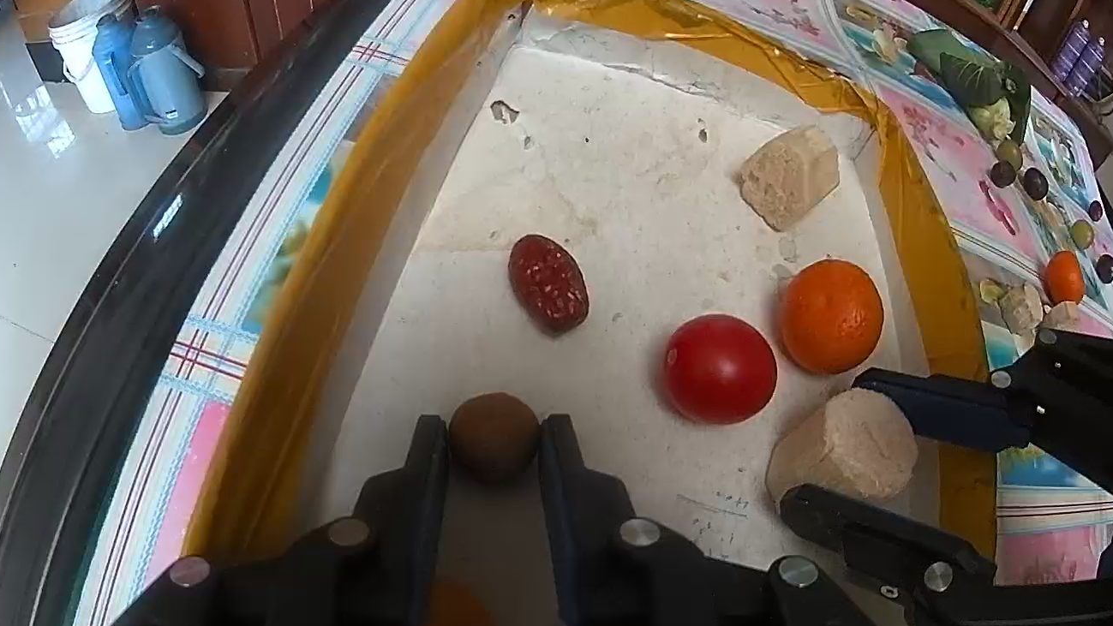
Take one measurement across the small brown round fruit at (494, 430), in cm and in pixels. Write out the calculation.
Real span ~ 2.1 cm
Edges: (490, 393), (501, 484)
Span in the image = sqrt((501 - 490)**2 + (484 - 393)**2) = 92 px
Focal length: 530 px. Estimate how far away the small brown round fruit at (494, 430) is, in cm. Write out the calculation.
Depth = focal length * real span / span in the image = 530 * 2.1 / 92 = 12.1 cm
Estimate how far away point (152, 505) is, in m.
0.111
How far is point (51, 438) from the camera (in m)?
0.115
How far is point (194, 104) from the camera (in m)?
1.240
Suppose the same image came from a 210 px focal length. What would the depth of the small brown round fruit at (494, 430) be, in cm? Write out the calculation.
Depth = focal length * real span / span in the image = 210 * 2.1 / 92 = 4.8 cm
